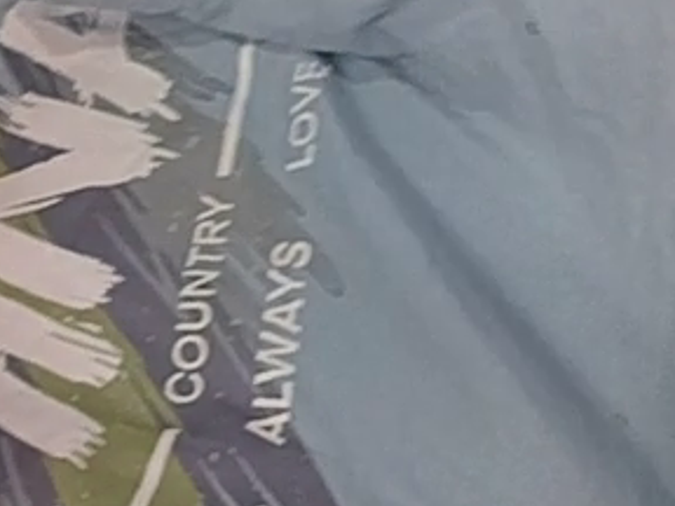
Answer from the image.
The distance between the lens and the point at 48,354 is 27 cm.
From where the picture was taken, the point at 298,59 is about 29 cm away.
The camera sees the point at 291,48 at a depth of 29 cm.
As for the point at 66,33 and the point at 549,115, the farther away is the point at 66,33.
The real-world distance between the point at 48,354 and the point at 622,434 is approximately 19 cm.
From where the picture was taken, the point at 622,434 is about 21 cm away.
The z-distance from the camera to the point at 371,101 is 27 cm.
